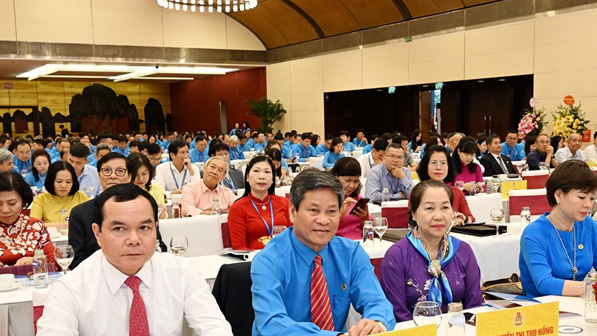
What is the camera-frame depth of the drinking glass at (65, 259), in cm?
322.1
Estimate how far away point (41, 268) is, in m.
3.094
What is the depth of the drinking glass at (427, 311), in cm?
209.2
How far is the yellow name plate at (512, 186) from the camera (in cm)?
604.3
